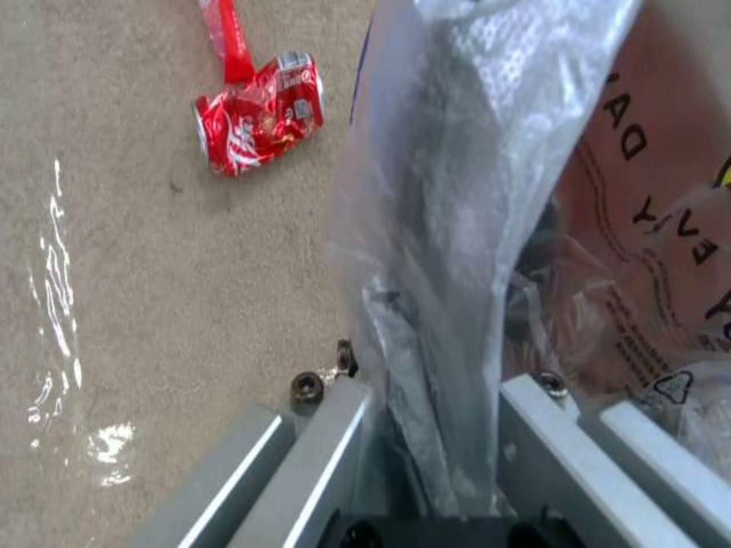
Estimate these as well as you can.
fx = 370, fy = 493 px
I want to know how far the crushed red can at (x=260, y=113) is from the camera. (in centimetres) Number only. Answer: 37.8
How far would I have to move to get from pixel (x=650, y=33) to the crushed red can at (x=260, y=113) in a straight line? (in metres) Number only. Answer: 0.329
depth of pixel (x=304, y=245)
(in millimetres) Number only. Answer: 415
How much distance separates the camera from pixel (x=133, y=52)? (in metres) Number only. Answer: 0.362
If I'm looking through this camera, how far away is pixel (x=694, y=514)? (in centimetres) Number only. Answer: 6.3
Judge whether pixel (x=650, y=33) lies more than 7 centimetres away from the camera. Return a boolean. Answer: True
